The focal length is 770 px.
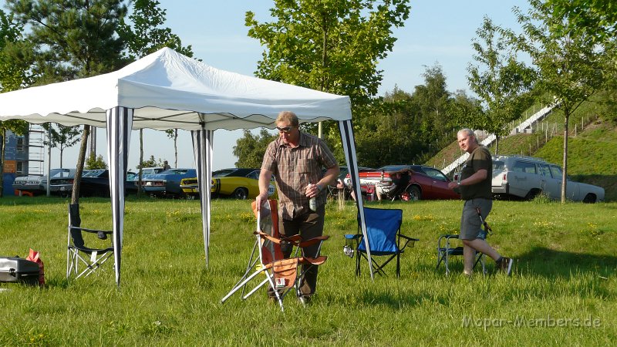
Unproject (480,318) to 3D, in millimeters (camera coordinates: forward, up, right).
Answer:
(6430, -1206, 1432)

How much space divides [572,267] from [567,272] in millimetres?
926

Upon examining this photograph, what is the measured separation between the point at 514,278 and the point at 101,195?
23.6 meters

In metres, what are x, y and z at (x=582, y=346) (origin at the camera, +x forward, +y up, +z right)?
(5.34, -1.20, 1.90)

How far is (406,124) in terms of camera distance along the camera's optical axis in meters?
59.7

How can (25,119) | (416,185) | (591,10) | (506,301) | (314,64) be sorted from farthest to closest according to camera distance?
(416,185) > (314,64) > (591,10) > (25,119) > (506,301)

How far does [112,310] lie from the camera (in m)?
6.83

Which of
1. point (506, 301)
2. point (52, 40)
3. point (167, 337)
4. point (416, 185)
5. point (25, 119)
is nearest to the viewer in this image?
point (167, 337)

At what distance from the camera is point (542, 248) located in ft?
40.0

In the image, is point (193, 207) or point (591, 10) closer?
point (591, 10)

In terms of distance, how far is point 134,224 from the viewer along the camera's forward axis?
1516 cm

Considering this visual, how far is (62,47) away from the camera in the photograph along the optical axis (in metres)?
29.0

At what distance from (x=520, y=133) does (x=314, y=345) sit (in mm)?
45948

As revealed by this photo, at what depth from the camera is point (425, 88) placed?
66500mm

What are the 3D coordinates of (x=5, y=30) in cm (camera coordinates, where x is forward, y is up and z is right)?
(3797, 705, -1491)

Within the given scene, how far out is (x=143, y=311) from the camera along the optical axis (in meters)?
6.66

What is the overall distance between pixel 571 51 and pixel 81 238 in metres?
17.5

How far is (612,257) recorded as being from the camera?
11703mm

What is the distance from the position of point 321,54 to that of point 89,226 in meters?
7.30

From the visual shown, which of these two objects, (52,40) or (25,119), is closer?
(25,119)

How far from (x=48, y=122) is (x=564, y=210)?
40.2ft

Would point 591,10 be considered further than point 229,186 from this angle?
No

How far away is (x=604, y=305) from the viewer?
7.00 metres
